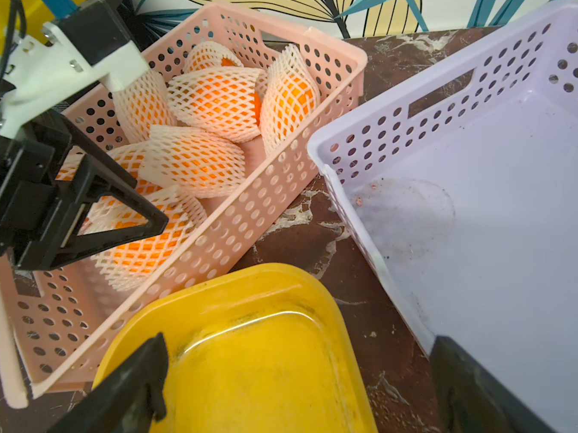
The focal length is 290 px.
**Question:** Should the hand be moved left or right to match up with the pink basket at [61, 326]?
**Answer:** left

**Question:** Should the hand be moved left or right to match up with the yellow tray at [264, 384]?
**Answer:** left

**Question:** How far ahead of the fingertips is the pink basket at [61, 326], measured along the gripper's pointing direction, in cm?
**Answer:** 9.9 centimeters

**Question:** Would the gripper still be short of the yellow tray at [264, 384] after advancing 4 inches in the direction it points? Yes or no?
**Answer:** no

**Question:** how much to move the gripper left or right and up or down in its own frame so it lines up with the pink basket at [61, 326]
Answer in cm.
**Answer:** left: 19.2 centimeters and down: 11.2 centimeters

